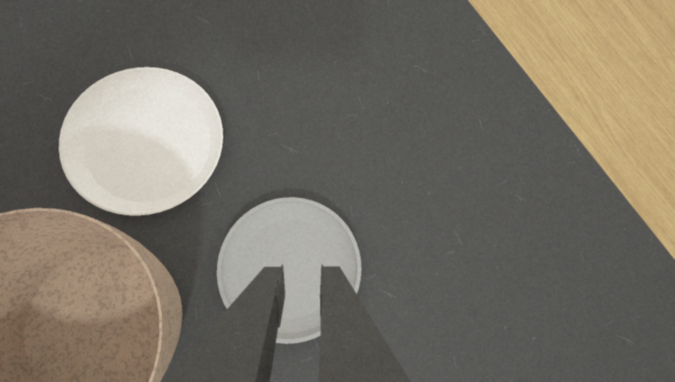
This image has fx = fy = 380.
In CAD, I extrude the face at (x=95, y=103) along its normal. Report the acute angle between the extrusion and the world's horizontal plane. 53 degrees.
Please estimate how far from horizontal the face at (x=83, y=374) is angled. 0 degrees.
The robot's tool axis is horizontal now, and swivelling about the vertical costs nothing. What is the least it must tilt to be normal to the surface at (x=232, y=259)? 63 degrees.
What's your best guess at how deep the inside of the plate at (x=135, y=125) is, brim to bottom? 1.3 centimeters.
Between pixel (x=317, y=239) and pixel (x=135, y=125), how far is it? 22.1 centimeters.
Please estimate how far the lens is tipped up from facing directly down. 13 degrees.
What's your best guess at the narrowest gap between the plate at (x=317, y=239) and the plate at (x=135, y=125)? 4.8 centimeters.
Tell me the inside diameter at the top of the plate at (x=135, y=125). 15.1 centimeters.
